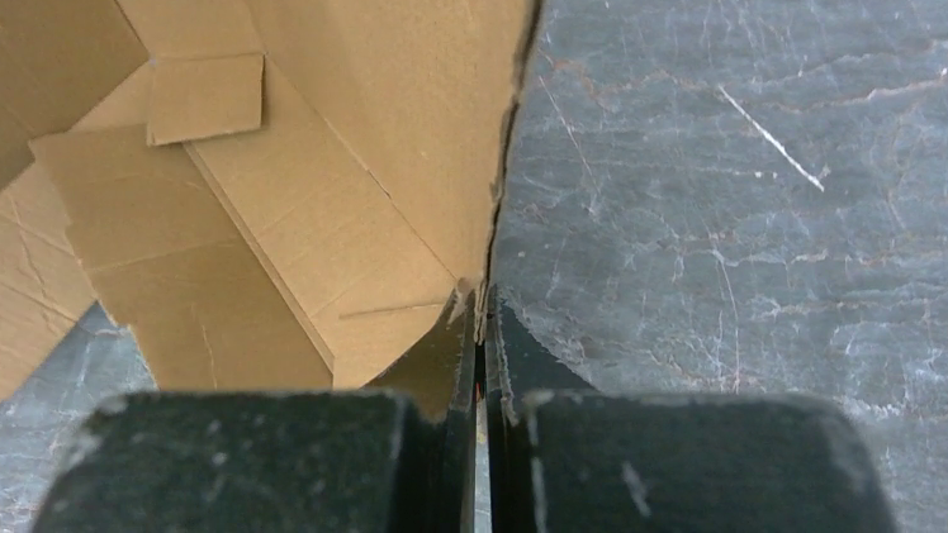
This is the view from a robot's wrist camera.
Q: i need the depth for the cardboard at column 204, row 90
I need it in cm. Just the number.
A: 27.9
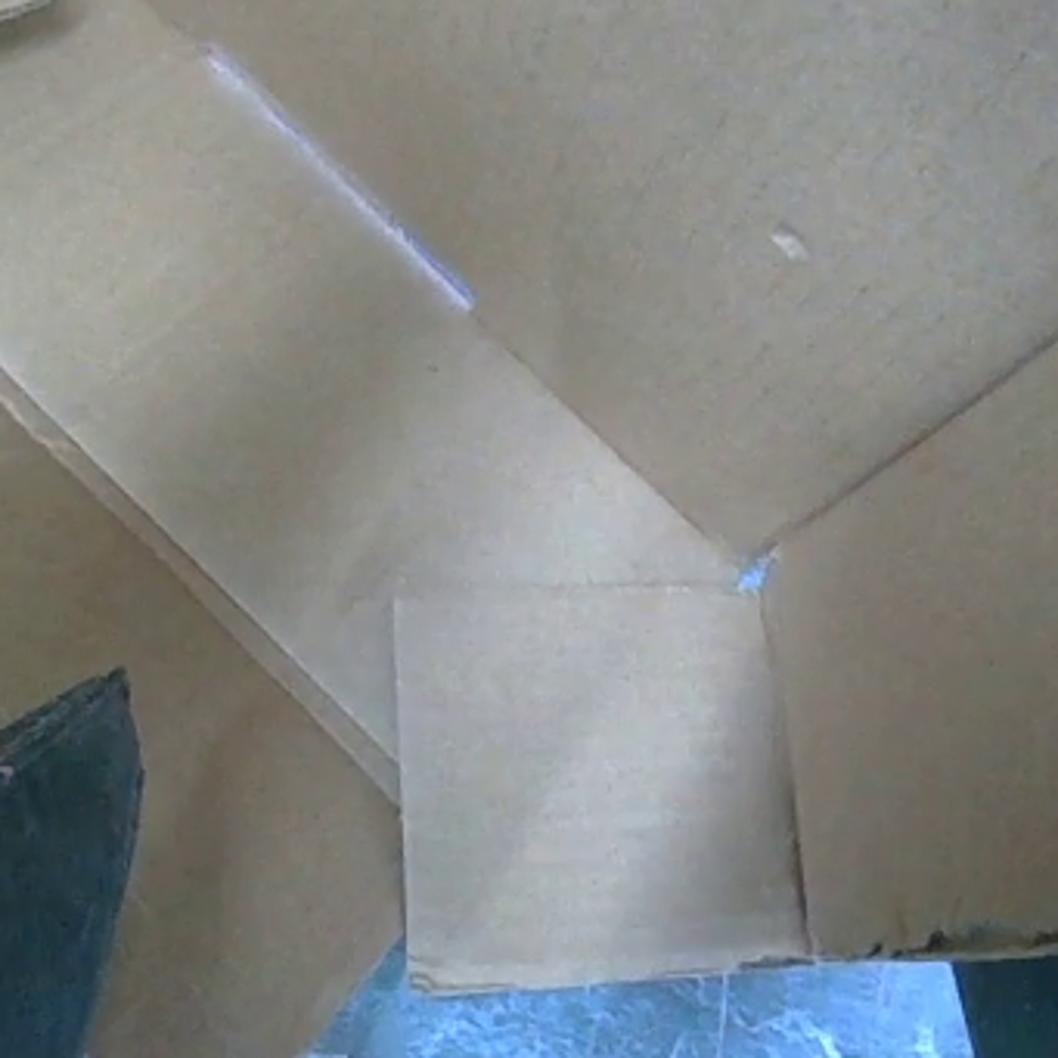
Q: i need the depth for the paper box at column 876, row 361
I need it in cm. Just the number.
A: 15.4
